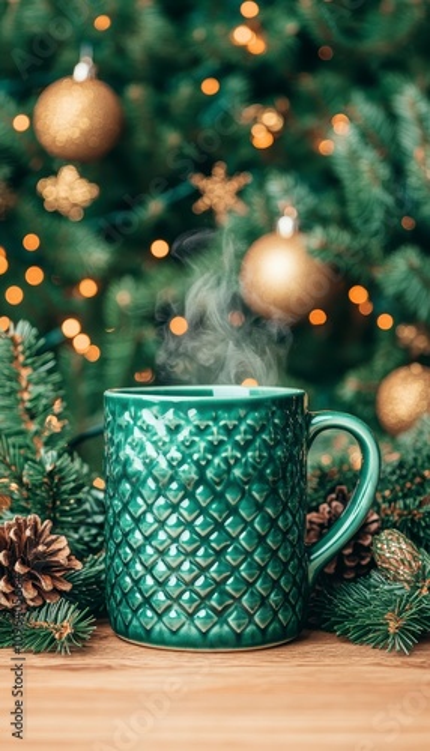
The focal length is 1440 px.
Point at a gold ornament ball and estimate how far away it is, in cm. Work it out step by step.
Position in the image: (283, 278)
Edges: (247, 253), (320, 305)
Apparent size = √((320 − 247)² + (305 − 253)²) = 90 px
Physical size ≈ 5.9 cm
Distance = focal length × physical size / apparent size = 1440 × 5.9 / 90 = 94.4 cm
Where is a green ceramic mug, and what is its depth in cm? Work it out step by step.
Position in the image: (217, 512)
Edges: (187, 648), (244, 389)
Apparent size = √((244 − 187)² + (648 − 389)²) = 265 px
Physical size ≈ 10.8 cm
Distance = focal length × physical size / apparent size = 1440 × 10.8 / 265 = 58.7 cm
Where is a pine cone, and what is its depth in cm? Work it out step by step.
Position in the image: (354, 547)
Edges: (327, 497), (361, 574)
Apparent size = √((361 − 327)² + (574 − 497)²) = 84 px
Physical size ≈ 3.7 cm
Distance = focal length × physical size / apparent size = 1440 × 3.7 / 84 = 63.4 cm
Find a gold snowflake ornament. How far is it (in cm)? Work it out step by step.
Position in the image: (68, 193)
Edges: (38, 185), (93, 199)
Apparent size = √((93 − 38)² + (199 − 185)²) = 57 px
Physical size ≈ 4.0 cm
Distance = focal length × physical size / apparent size = 1440 × 4.0 / 57 = 101.1 cm
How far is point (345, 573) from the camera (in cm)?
64.0
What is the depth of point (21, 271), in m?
1.032
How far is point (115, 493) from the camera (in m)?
0.598
